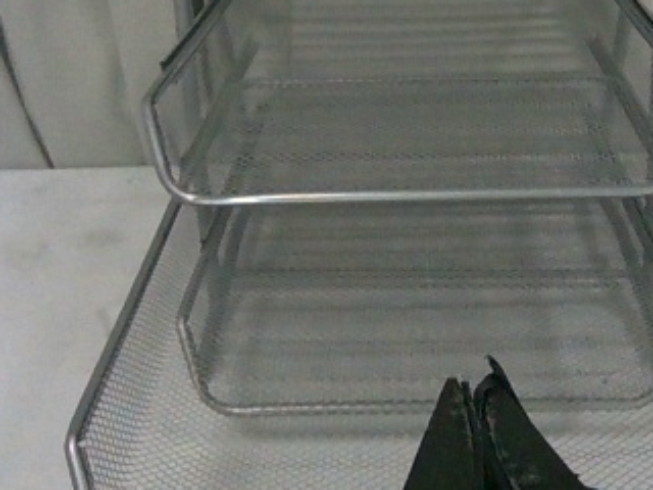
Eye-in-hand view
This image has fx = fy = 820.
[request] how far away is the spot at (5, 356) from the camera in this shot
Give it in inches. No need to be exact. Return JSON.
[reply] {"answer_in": 21}
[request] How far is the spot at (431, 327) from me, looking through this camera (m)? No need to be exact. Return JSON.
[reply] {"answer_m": 0.51}
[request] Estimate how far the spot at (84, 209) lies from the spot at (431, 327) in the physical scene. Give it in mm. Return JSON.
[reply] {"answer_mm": 309}
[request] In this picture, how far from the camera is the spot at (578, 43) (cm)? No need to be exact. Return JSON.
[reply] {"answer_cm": 63}
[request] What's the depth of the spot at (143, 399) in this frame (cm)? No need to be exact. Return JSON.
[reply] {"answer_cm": 34}
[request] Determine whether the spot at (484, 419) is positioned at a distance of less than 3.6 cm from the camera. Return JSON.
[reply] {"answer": false}
